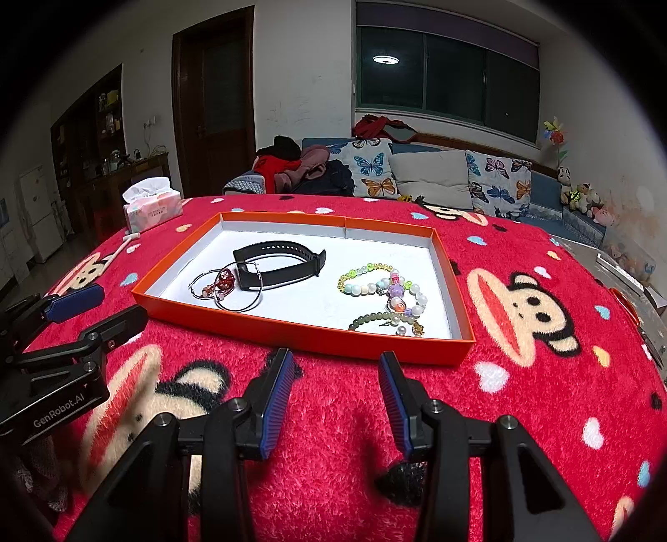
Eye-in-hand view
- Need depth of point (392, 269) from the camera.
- approx. 27.6 cm
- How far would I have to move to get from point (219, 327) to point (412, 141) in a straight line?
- approx. 208.1 cm
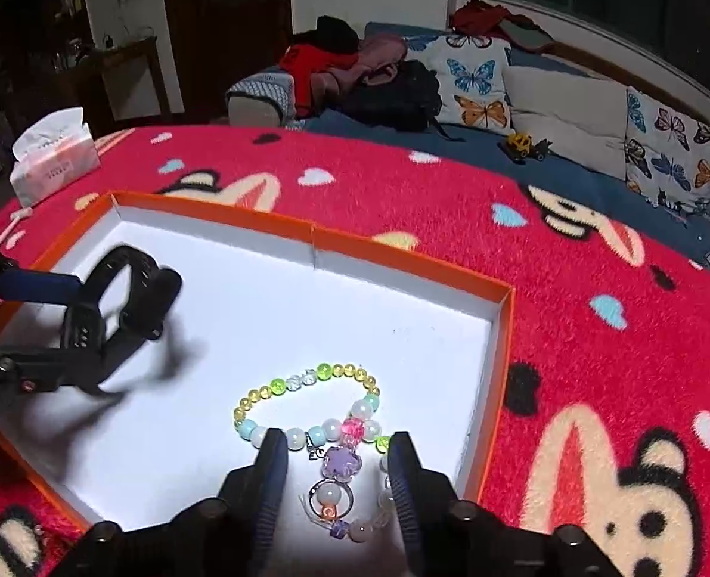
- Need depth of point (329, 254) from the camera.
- approx. 21.7 cm
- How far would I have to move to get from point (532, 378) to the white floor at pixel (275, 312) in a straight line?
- approx. 14.9 cm
